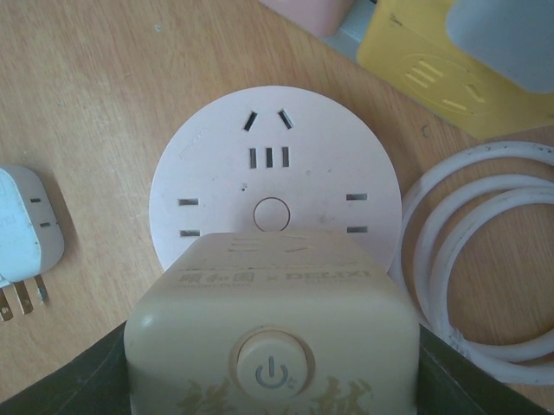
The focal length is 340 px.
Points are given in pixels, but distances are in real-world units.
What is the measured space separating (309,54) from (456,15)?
0.303ft

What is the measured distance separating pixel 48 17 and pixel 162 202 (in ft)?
0.38

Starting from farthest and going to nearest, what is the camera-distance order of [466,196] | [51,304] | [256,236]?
[51,304] > [466,196] > [256,236]

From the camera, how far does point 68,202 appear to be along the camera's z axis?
0.17m

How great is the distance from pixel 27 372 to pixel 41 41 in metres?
0.17

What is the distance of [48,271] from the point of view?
0.572ft

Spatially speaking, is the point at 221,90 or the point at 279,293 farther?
the point at 221,90

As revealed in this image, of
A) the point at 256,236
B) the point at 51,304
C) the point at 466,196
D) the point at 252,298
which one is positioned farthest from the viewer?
the point at 51,304

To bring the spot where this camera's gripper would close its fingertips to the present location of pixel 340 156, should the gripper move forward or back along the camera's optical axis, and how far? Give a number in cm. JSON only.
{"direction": "forward", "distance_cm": 3.4}

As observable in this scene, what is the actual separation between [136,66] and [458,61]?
0.454ft

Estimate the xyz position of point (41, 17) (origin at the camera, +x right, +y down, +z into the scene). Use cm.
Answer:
(-11.3, -9.1, 16.4)

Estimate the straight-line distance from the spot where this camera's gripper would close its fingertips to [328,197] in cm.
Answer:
5.5

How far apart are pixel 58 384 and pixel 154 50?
0.15 metres

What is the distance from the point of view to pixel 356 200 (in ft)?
0.43

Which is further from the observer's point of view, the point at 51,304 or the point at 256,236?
the point at 51,304

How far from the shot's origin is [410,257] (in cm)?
15.5

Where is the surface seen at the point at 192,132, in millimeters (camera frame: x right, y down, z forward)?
(-32, -28, 133)

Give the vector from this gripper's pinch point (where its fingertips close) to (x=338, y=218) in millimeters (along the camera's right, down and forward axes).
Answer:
(24, -29, 36)

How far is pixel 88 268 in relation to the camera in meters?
0.17

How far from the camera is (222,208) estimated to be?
13.5 cm

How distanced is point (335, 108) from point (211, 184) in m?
0.06

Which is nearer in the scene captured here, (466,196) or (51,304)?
(466,196)

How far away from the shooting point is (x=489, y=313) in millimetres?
157

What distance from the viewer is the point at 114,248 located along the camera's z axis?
170 millimetres

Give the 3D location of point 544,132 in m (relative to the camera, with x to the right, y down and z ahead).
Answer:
(0.119, -0.032, 0.148)

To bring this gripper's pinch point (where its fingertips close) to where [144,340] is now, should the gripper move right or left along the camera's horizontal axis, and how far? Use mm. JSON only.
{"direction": "left", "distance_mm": 23}

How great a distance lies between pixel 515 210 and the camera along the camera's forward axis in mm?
152
